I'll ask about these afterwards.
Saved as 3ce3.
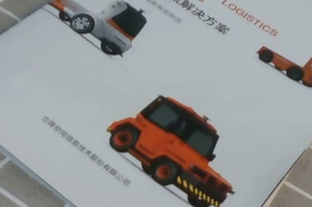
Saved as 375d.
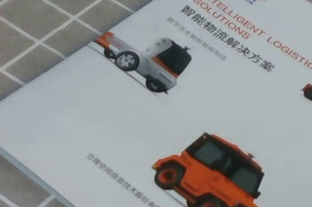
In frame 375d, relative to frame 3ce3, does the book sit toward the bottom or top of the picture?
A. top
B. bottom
B. bottom

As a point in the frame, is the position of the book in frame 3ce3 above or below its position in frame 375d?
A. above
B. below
A. above

